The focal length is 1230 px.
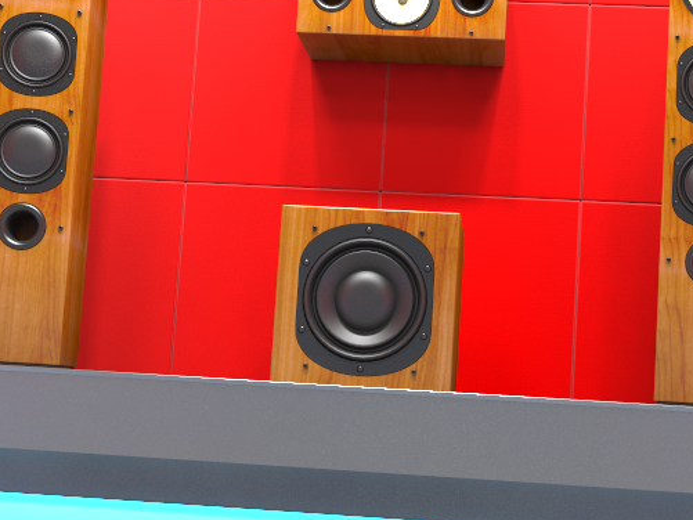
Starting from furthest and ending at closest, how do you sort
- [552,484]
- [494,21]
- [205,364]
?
[205,364] > [494,21] > [552,484]

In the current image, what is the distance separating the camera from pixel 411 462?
2.21m

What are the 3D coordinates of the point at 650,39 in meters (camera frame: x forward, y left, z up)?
(3.05, -0.76, 0.55)

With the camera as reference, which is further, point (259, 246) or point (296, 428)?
point (259, 246)

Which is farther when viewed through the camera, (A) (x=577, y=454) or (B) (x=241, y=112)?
(B) (x=241, y=112)

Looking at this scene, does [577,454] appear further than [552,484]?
No

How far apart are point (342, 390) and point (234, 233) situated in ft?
3.17

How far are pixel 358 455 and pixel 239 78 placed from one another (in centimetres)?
128

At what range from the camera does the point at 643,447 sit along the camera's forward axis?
2169 mm

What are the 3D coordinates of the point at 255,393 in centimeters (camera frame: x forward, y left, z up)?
(226, 17, -25)

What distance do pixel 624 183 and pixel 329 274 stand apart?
0.94 meters

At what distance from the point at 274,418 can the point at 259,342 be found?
83 centimetres

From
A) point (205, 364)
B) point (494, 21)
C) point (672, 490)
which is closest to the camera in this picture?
point (672, 490)

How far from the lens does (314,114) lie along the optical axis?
3.13 meters

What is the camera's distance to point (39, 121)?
8.62 ft

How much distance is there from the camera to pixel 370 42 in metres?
2.95

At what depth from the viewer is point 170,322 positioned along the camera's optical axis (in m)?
3.11

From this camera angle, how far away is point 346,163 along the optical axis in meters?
3.10

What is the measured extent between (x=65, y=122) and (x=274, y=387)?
0.80 meters

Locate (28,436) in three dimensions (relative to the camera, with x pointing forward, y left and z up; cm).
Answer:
(230, 59, -33)

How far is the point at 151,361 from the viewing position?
3.10 metres

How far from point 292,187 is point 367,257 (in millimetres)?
714

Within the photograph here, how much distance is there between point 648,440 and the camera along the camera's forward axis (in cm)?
217
